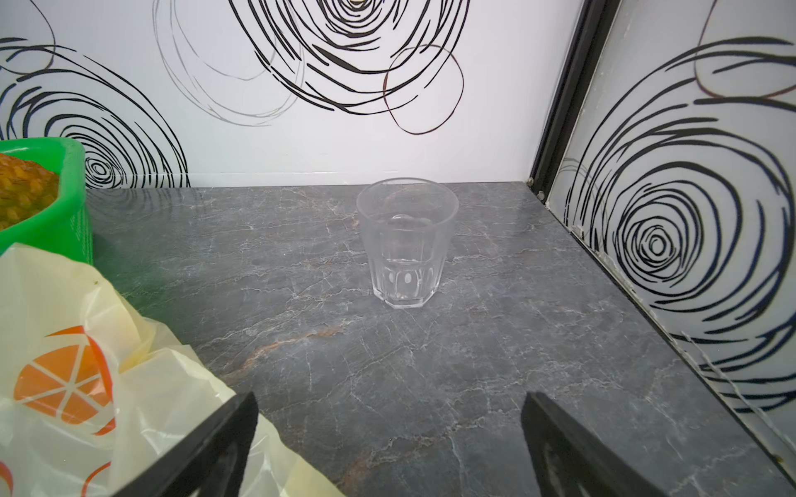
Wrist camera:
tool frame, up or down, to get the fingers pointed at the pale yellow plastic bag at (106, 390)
Down
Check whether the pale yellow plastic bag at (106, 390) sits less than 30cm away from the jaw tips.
Yes
